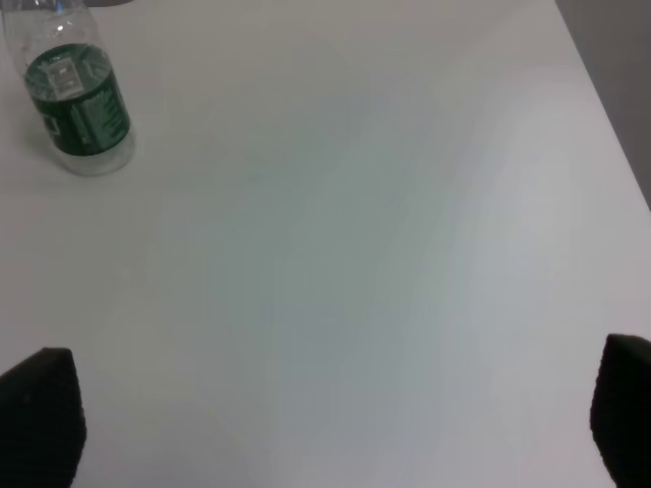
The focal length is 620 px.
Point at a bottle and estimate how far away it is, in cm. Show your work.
Location: (76, 102)
Edges: (30, 95), (111, 64)
Apparent span = sqrt((111 - 30)^2 + (95 - 64)^2) = 87 px
Actual span ≈ 5.2 cm
Depth = focal length * actual span / apparent span = 620 * 5.2 / 87 = 37.1 cm
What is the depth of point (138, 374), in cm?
35.6
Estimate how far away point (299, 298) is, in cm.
39.6
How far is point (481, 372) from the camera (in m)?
0.373
